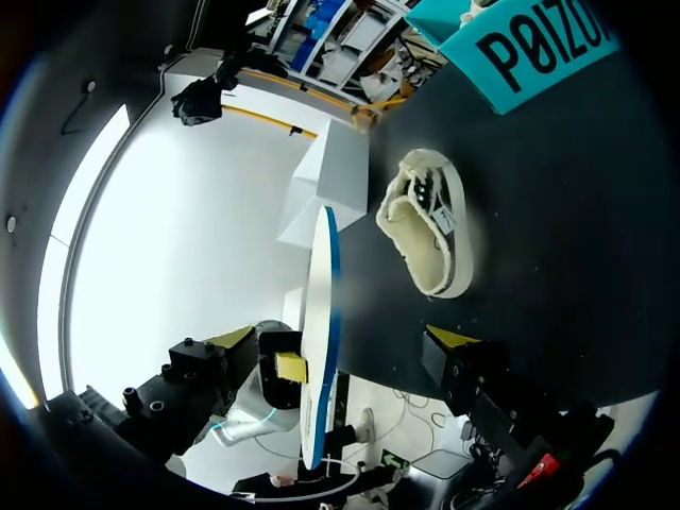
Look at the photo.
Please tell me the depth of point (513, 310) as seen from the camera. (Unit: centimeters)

19.8

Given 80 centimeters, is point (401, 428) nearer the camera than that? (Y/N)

N.

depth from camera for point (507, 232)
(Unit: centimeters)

22.7

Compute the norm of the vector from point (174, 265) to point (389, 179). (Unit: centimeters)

156.2

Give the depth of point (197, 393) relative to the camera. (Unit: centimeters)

5.7

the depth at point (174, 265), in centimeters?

129.7

